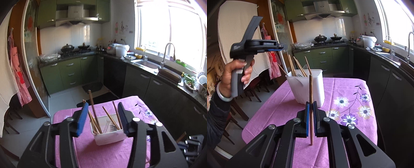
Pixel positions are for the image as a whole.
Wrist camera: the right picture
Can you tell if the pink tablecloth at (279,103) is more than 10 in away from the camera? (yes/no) yes
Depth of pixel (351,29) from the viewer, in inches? The camera is 65.9 in from pixel (351,29).
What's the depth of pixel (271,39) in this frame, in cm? Looks like 108.4 cm.
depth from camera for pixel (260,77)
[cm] That's 175.0 cm.
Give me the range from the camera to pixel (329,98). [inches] Roughly 15.2 in.
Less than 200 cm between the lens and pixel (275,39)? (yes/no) yes
